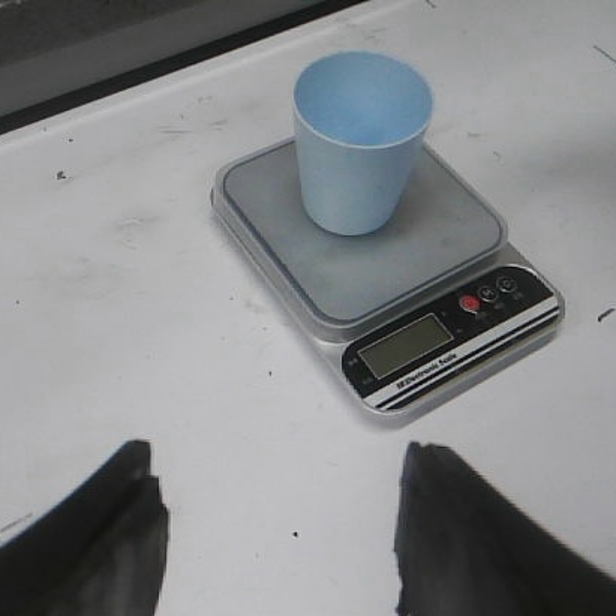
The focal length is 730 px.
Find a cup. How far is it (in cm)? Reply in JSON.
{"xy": [360, 104], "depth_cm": 42.3}
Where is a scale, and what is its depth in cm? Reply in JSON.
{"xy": [417, 308], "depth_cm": 43.0}
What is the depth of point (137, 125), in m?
0.545
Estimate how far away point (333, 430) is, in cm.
41.1
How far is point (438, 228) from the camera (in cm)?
45.0
